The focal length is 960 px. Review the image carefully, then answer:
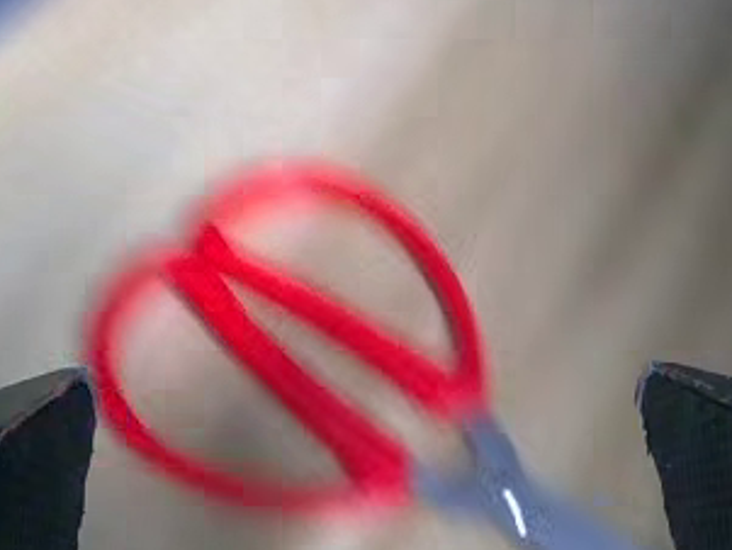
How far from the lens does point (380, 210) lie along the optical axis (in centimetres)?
24.3

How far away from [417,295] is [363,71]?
73 mm

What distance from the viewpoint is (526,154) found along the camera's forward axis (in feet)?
0.856

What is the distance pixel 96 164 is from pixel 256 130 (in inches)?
1.70

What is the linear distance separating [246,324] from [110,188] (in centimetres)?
5.6

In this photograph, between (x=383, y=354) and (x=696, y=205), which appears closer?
(x=383, y=354)

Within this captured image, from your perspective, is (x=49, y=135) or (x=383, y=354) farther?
(x=49, y=135)

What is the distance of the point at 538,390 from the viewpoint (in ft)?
0.732

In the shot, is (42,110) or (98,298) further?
(42,110)

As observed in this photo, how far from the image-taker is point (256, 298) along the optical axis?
8.97 inches

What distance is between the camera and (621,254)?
24.6cm

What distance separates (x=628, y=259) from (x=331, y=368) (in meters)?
0.081

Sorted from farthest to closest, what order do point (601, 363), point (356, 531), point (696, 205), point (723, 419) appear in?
1. point (696, 205)
2. point (601, 363)
3. point (356, 531)
4. point (723, 419)

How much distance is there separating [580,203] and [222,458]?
11.4 cm

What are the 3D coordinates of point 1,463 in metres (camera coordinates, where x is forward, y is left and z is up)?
(0.075, 0.029, -0.015)

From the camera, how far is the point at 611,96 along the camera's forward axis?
0.275m

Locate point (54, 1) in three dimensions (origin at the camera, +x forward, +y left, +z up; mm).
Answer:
(275, 91, 80)

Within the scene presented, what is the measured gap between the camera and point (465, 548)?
0.662 ft

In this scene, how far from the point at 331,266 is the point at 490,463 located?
0.061m

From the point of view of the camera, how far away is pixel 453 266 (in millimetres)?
239

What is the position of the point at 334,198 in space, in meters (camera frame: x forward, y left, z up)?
(0.247, 0.009, 0.019)

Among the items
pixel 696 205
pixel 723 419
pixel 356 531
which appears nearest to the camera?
pixel 723 419

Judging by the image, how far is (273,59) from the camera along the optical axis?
0.271 meters
